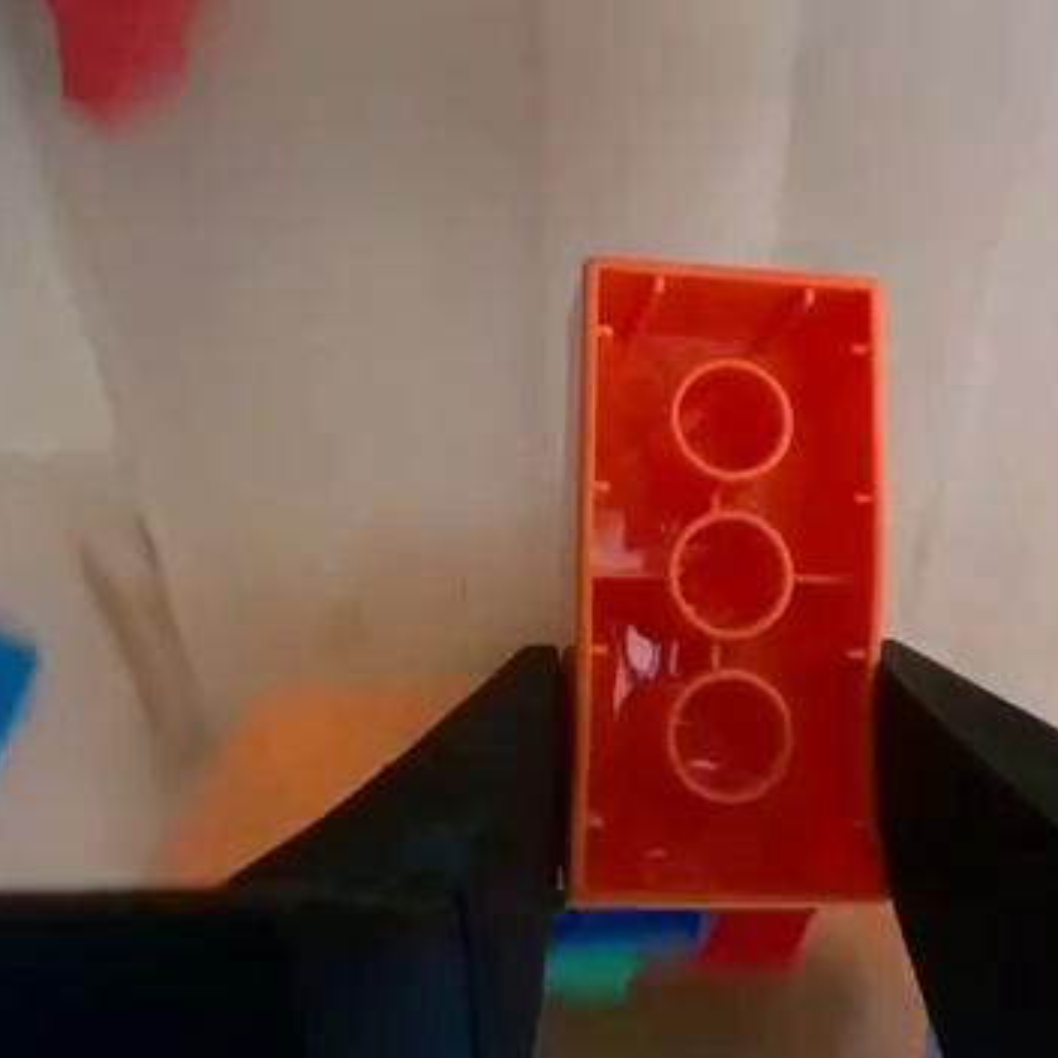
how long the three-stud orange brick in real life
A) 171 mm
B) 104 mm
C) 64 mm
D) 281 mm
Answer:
C
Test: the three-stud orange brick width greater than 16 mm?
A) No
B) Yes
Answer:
B
